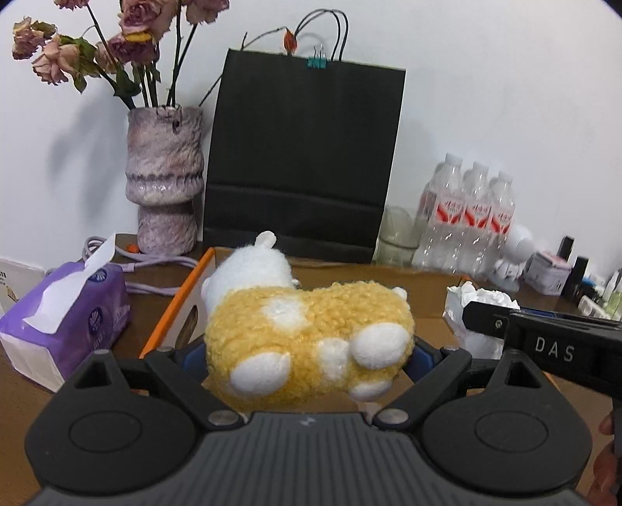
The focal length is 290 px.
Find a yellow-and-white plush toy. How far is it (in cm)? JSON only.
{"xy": [282, 345], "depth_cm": 10.2}
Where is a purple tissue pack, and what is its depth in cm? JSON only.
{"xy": [93, 322], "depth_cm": 21.1}
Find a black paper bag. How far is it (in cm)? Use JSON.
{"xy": [301, 151], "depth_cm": 37.6}
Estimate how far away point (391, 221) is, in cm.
50.5
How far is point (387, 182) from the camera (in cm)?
38.0
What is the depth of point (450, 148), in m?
0.470
